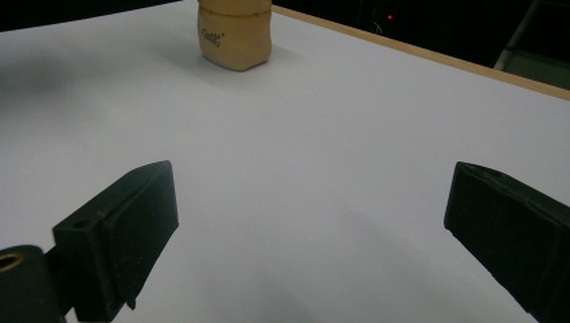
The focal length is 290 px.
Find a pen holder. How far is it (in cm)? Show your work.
Location: (234, 35)
Edges: (198, 35), (269, 35)
Apparent span = 269 − 198 = 71 px
Real span ≈ 7.8 cm
Distance from the camera = focal length × real span / apparent span = 290 × 7.8 / 71 = 31.9 cm
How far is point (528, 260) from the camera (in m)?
0.067
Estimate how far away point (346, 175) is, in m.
0.205
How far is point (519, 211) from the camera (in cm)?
6.9
